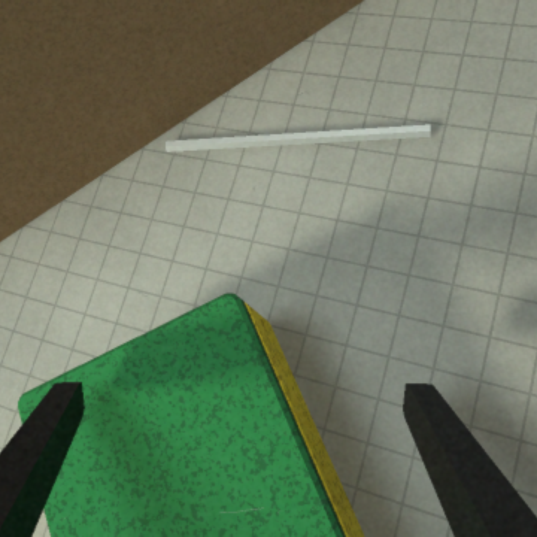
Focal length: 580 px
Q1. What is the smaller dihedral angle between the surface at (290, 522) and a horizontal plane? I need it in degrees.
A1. 0

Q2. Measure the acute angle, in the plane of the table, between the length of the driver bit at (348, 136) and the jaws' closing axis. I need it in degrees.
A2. 4

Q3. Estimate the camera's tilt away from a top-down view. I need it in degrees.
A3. 20

